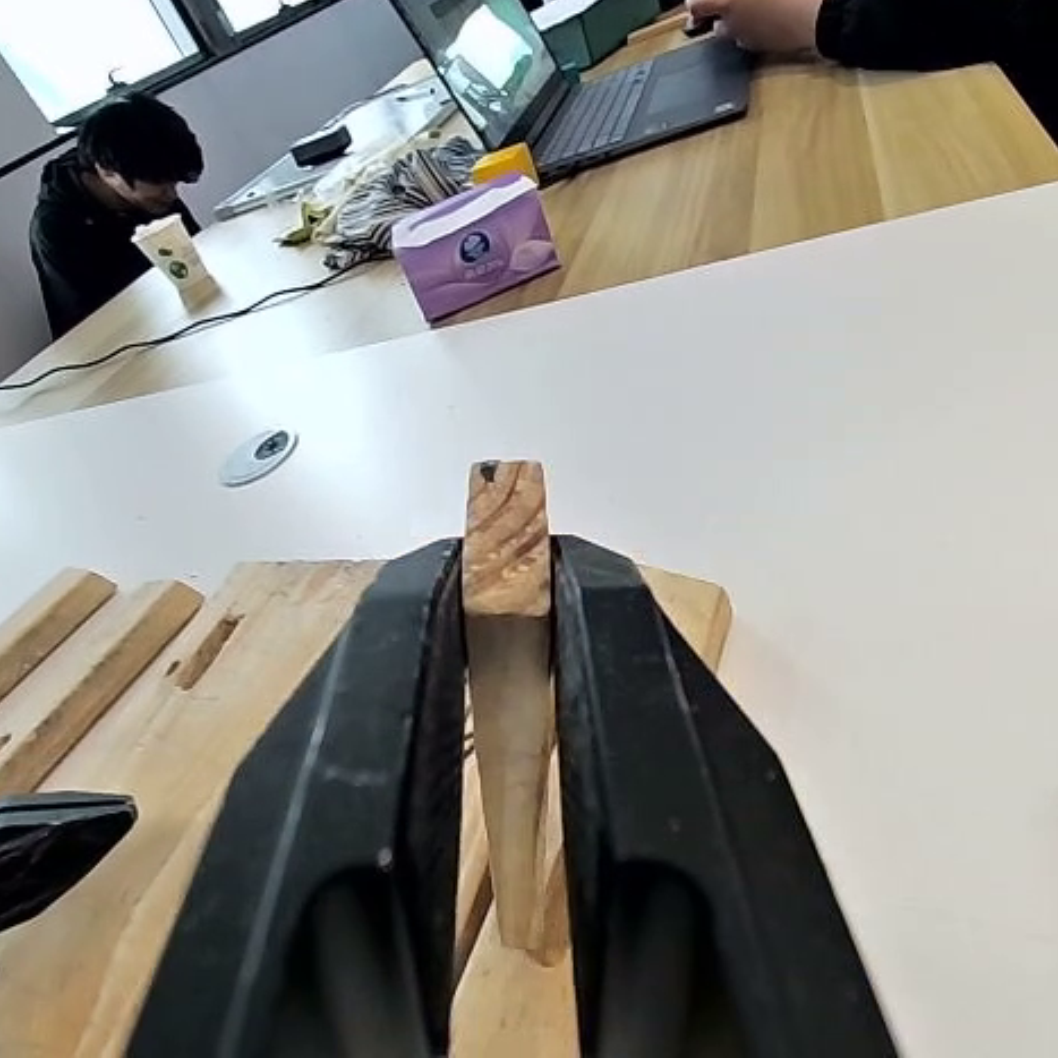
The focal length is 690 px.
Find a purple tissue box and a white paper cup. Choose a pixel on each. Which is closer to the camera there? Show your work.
Purple tissue box: at (470, 248), depth ≈ 53.8 cm
White paper cup: at (161, 241), depth ≈ 99.4 cm
Comparison: 53.8 < 99.4
Closer to the camera: purple tissue box
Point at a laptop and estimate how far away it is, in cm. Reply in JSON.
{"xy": [465, 16], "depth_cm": 77.7}
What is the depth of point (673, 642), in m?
0.072
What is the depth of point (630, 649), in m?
0.071
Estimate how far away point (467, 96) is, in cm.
73.5
